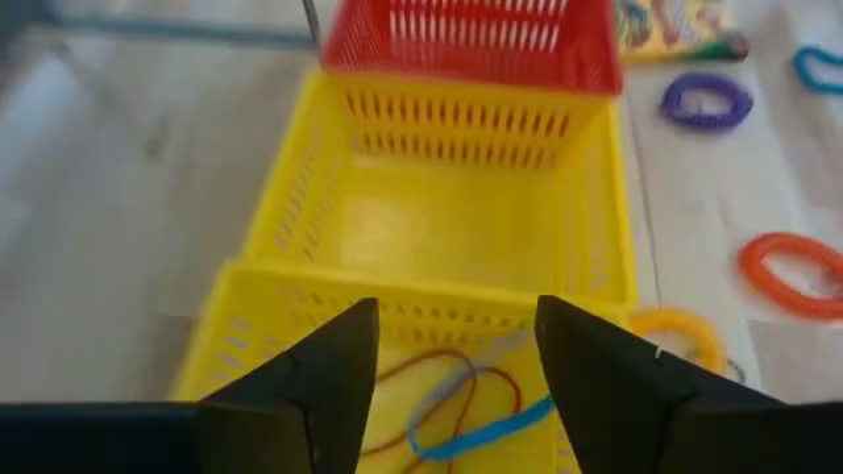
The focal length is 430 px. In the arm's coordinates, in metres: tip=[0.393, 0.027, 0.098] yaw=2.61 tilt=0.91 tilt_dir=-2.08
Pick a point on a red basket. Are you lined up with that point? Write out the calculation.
Red basket: pixel (505, 41)
Going straight down, the gripper lands at: (454, 398)
Offset right in the picture ≈ 0.045 m
Offset up in the picture ≈ 0.234 m
Picture right, in the arm's axes = (cos(yaw), sin(yaw)) = (cos(2.61), sin(2.61)) = (-0.862, 0.507)
Picture up, in the arm's axes = (-sin(yaw), cos(yaw)) = (-0.507, -0.862)
Move = offset right × picture right + offset up × picture up = 0.045 × (-0.862, 0.507) + 0.234 × (-0.507, -0.862) = (-0.157, -0.179) m
New position = tip + move = (0.393, 0.027) + (-0.157, -0.179) = (0.236, -0.152) m
Distance to move = √((-0.157)² + (-0.179)²) = 0.238 m
Lined up (within 0.02 m)? 0.238 ≥ 0.02, so no
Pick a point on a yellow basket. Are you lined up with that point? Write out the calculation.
Yellow basket: pixel (445, 182)
Going straight down, the gripper lands at: (454, 398)
Offset right in the picture ≈ 0.000 m
Offset up in the picture ≈ 0.121 m
Picture right, in the arm's axes = (cos(yaw), sin(yaw)) = (cos(2.61), sin(2.61)) = (-0.862, 0.507)
Picture up, in the arm's axes = (-sin(yaw), cos(yaw)) = (-0.507, -0.862)
Move = offset right × picture right + offset up × picture up = 0.000 × (-0.862, 0.507) + 0.121 × (-0.507, -0.862) = (-0.061, -0.104) m
New position = tip + move = (0.393, 0.027) + (-0.061, -0.104) = (0.332, -0.077) m
Distance to move = √((-0.061)² + (-0.104)²) = 0.121 m
Lined up (within 0.02 m)? 0.121 ≥ 0.02, so no
